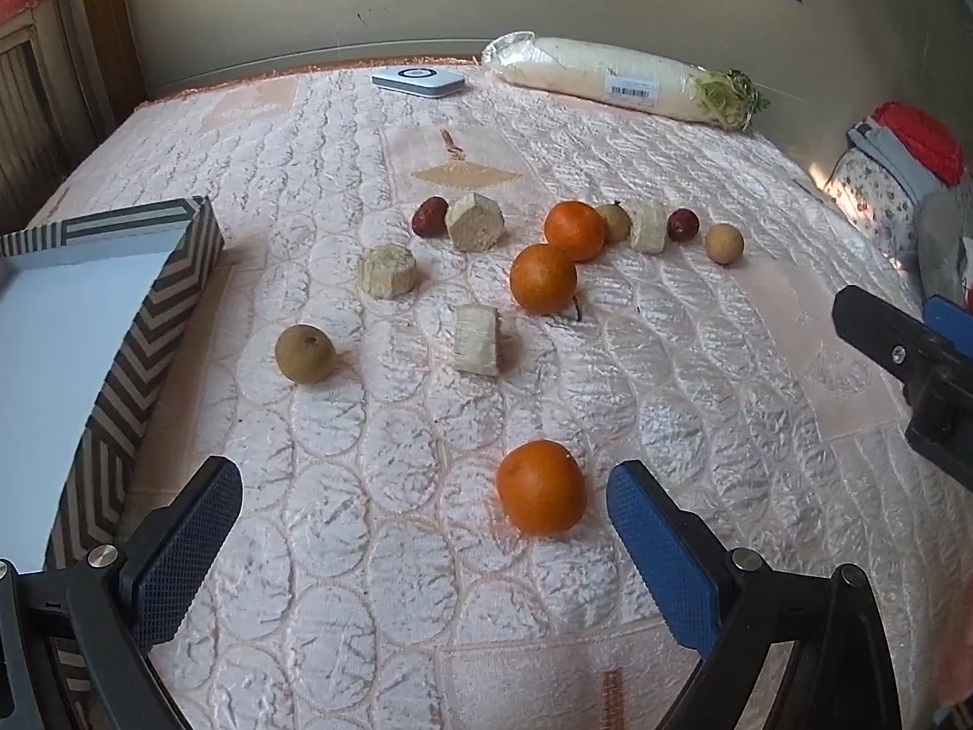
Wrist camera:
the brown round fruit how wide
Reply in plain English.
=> The physical width of the brown round fruit comes out to 2.4 cm.
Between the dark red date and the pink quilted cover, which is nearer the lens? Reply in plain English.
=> Comparing how far the pink quilted cover and the dark red date are from the camera, the nearer is the pink quilted cover.
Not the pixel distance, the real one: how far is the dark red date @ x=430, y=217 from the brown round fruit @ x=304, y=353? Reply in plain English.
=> Going straight from the dark red date to the brown round fruit covers 11.2 cm.
